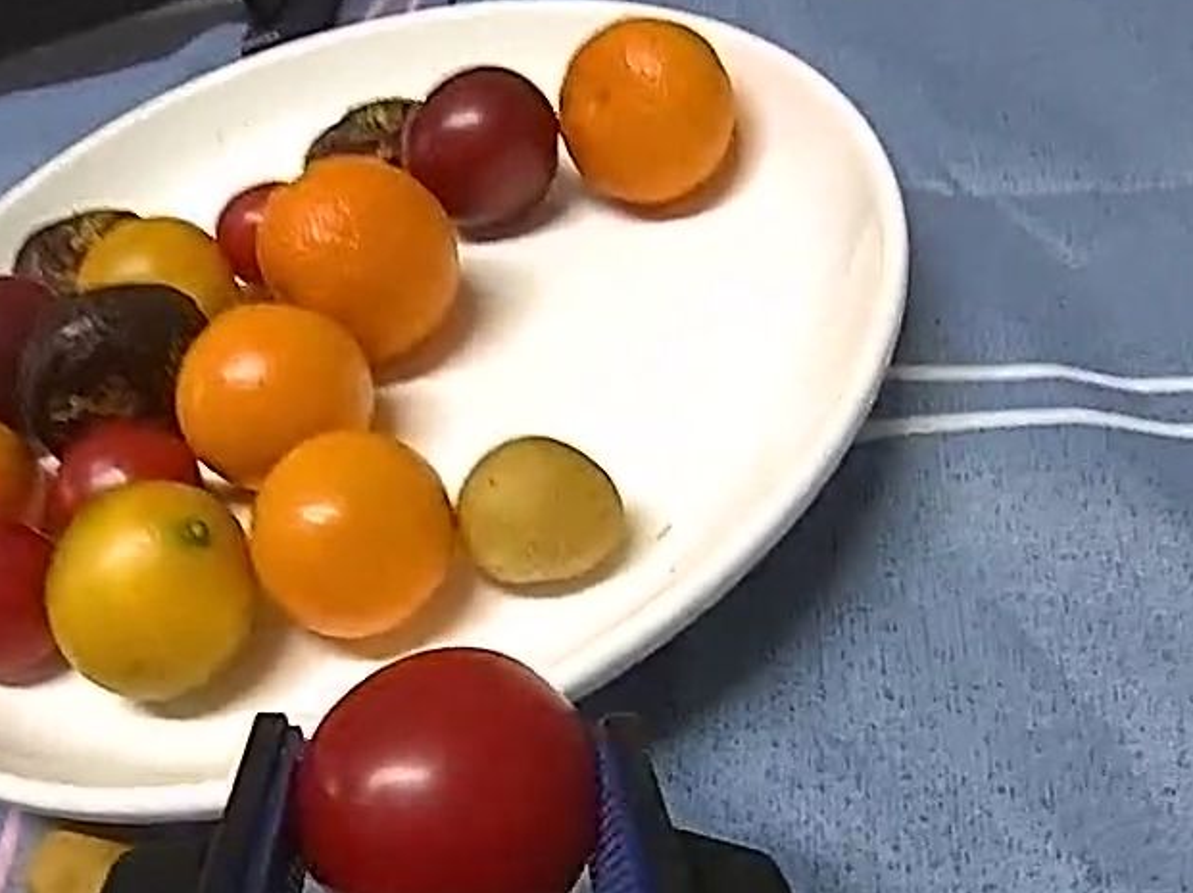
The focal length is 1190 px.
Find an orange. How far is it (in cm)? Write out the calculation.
Pixel: (650, 118)
Edge pixels: (569, 149), (724, 71)
Size in pixels = √((724 − 569)² + (149 − 71)²) = 174 px
True size ≈ 4.0 cm
Depth = focal length × true size / size in pixels = 1190 × 4.0 / 174 = 27.4 cm
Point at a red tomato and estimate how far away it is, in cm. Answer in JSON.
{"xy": [446, 776], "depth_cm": 10.7}
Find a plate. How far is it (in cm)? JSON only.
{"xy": [713, 352], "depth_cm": 23.4}
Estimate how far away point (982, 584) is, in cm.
18.7
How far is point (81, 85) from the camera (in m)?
0.477
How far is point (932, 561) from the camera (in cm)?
19.4
